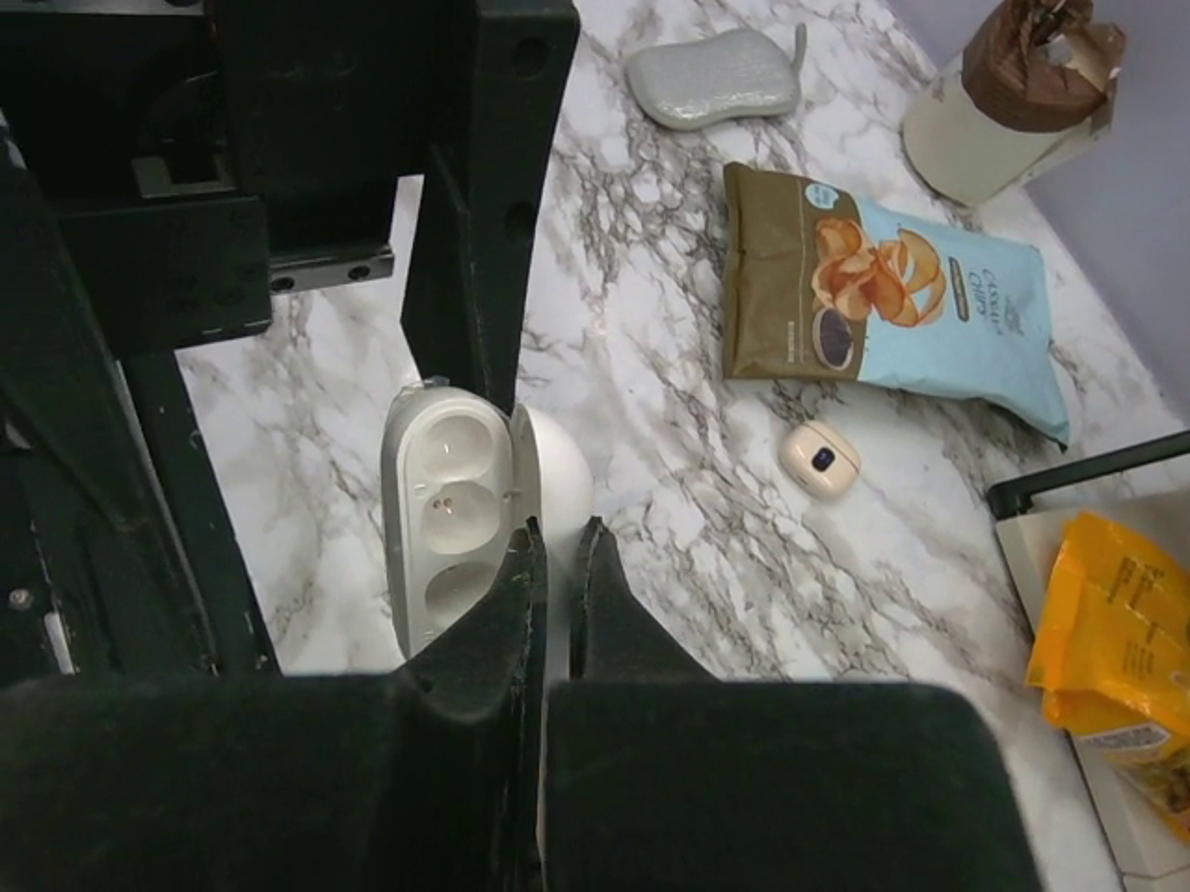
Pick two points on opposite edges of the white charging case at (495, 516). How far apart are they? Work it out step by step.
Physical span ≈ 4.3 cm
Edges: (383, 524), (591, 510)
Apparent span = √((591 - 383)² + (524 - 510)²) = 208 px
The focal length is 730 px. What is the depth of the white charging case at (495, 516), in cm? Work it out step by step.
Distance = focal length · physical span / apparent span = 730 · 4.3 / 208 = 15.1 cm
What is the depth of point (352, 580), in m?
0.436
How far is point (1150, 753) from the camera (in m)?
0.405
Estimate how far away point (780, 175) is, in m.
0.569
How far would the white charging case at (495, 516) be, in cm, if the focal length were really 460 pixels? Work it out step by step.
Distance = focal length · physical span / apparent span = 460 · 4.3 / 208 = 9.5 cm
